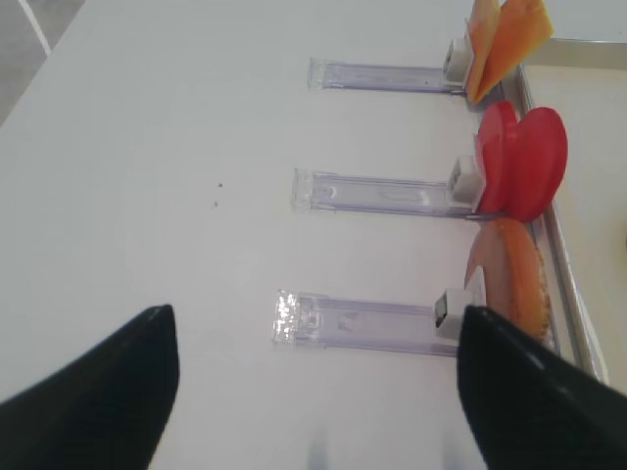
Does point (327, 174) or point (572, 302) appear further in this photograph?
point (327, 174)

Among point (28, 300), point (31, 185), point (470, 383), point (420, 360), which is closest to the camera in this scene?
point (470, 383)

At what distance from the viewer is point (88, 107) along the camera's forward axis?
1.517 feet

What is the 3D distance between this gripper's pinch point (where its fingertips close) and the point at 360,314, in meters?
0.22

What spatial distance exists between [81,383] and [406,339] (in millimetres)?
267

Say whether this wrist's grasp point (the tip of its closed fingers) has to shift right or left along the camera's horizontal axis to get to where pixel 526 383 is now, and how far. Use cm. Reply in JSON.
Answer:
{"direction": "right", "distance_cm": 3.7}

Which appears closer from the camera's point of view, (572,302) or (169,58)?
(572,302)

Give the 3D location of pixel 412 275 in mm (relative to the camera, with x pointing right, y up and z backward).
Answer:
(72, -46, -351)

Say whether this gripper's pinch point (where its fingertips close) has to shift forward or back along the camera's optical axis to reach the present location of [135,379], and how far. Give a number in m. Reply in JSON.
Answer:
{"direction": "back", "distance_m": 0.025}

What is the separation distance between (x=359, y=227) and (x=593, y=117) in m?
0.24

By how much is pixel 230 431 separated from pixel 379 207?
19.7cm

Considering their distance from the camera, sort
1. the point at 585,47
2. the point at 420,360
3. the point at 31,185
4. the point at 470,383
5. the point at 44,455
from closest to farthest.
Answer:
1. the point at 44,455
2. the point at 470,383
3. the point at 420,360
4. the point at 31,185
5. the point at 585,47

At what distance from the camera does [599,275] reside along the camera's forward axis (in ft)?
1.14

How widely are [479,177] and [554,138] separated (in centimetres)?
5.6

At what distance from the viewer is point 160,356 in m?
0.11

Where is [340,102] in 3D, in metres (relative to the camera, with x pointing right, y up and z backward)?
(0.025, 0.107, -0.462)

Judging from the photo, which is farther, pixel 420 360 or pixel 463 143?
pixel 463 143

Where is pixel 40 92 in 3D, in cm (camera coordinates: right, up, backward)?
(-26.9, 11.9, -47.6)

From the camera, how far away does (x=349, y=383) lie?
0.31 m

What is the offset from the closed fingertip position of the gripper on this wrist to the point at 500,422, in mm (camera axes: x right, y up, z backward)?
(36, -14, 24)

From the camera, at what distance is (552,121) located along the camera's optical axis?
12.65 inches

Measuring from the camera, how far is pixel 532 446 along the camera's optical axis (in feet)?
0.28

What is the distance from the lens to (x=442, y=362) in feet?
1.03

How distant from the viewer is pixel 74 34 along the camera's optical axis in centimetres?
53.4

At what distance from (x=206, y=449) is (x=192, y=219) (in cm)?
17.0

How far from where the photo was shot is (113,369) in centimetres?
8.7

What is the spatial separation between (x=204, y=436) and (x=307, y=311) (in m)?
0.10
